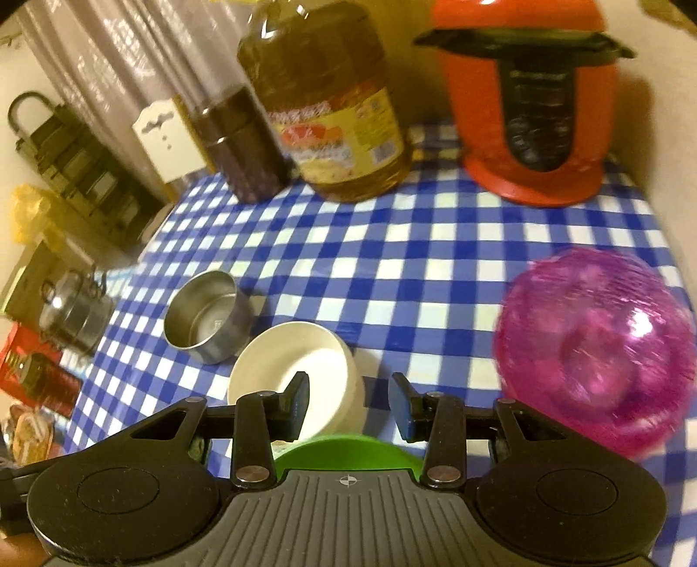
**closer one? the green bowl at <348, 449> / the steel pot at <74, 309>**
the green bowl

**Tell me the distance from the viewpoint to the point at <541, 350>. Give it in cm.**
23.4 centimetres

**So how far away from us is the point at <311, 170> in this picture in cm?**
40.9 centimetres

